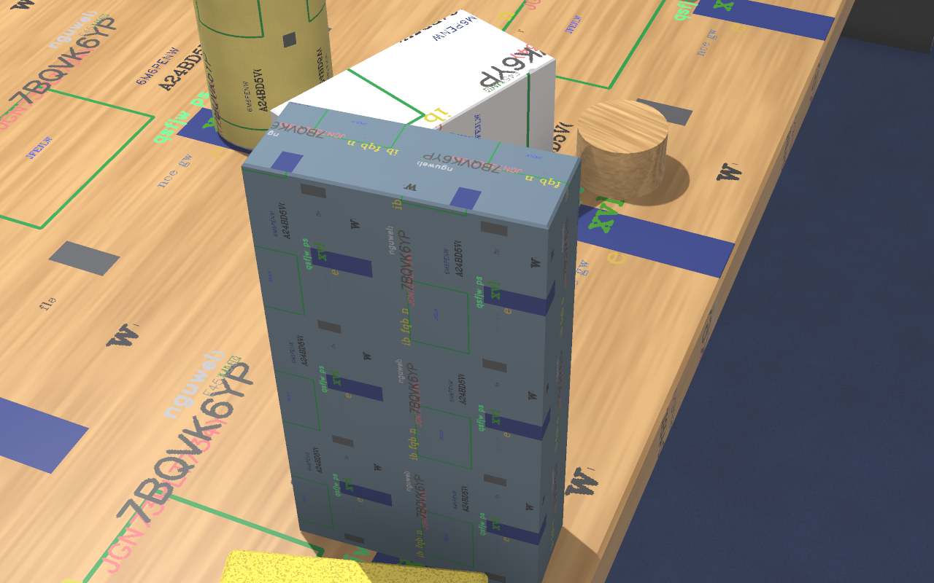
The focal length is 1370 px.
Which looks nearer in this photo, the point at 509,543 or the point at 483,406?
the point at 483,406

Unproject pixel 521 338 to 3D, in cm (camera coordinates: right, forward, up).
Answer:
(1.7, 42.8, -1.5)

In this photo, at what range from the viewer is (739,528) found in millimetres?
1385

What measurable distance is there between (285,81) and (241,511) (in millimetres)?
241

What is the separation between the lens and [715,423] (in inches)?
58.61

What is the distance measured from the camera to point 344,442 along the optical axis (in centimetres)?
49.4

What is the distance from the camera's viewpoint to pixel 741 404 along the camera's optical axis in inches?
59.41

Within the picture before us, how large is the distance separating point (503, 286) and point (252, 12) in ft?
0.99

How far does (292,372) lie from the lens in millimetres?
477

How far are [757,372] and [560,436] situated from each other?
1.09 meters

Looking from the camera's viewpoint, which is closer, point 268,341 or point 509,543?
point 509,543

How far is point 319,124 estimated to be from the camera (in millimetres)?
432

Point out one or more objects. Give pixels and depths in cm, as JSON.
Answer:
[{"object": "cylinder", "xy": [622, 149], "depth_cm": 67.5}]

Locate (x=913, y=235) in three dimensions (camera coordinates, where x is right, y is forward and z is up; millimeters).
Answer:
(556, 1712, 71)

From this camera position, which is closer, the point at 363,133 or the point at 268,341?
the point at 363,133

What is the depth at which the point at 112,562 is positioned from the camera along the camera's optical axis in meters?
0.53

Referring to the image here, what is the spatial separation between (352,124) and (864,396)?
1194 mm

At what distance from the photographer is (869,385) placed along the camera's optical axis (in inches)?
60.08
